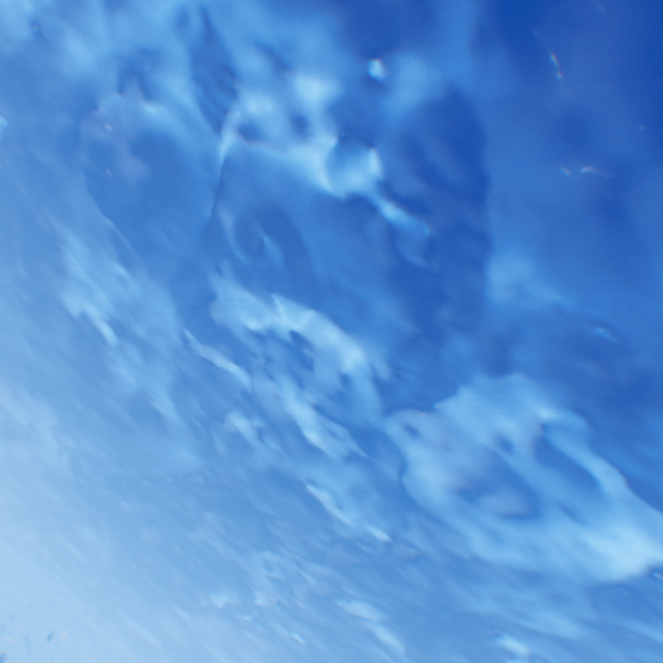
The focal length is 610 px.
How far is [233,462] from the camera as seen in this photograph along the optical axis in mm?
17524

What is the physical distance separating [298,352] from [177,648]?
3155 cm

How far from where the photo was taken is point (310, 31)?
884 cm

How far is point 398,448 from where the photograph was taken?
44.4 feet

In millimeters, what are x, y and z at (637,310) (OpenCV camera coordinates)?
(4018, -232, 9265)

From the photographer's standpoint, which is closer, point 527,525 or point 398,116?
point 398,116

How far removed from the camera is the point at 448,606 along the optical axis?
54.5 ft

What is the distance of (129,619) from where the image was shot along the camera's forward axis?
126ft

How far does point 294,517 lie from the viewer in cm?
1779

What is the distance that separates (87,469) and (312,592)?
1076 centimetres

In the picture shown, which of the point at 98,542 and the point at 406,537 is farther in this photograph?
the point at 98,542

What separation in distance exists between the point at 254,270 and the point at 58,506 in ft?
80.1

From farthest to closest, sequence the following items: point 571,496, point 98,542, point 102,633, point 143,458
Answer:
point 102,633 → point 98,542 → point 143,458 → point 571,496

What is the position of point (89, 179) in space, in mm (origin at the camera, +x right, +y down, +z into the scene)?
(-5283, -3267, 12839)

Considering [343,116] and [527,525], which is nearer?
[343,116]

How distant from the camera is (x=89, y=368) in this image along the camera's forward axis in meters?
18.3

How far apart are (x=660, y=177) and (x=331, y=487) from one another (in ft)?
33.9

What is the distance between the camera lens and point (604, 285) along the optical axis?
925 cm

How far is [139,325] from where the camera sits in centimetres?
1544

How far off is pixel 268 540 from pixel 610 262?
567 inches

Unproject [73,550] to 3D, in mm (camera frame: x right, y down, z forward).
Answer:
(-15678, 13356, 34415)

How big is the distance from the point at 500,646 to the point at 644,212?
41.7 ft

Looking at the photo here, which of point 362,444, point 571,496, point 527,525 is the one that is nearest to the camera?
point 571,496
